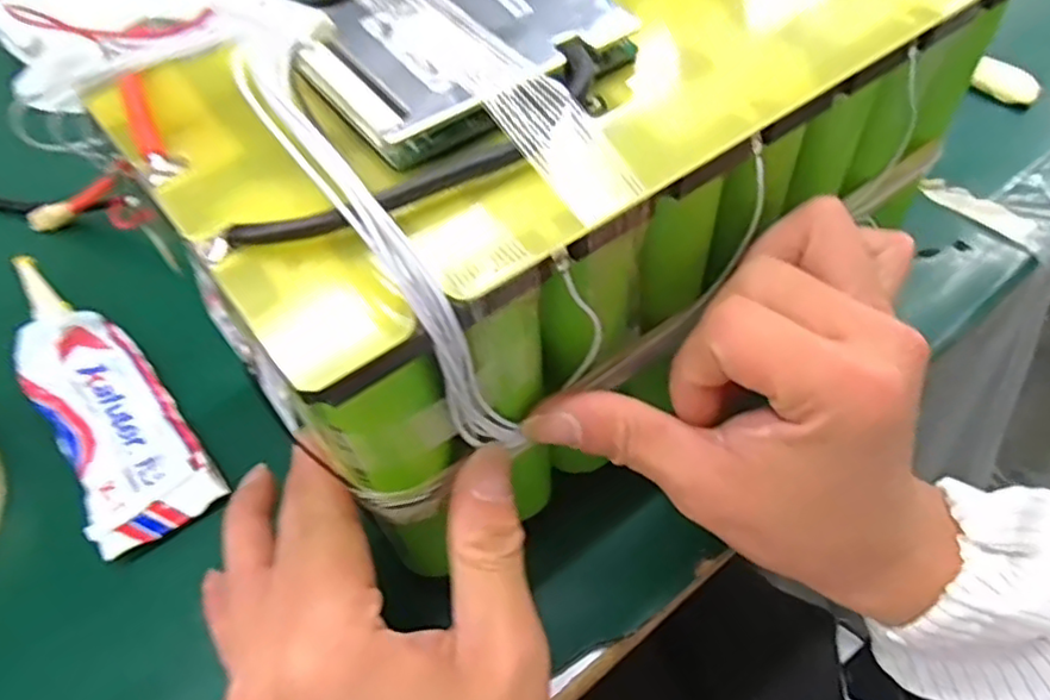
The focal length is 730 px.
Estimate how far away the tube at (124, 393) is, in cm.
30.9
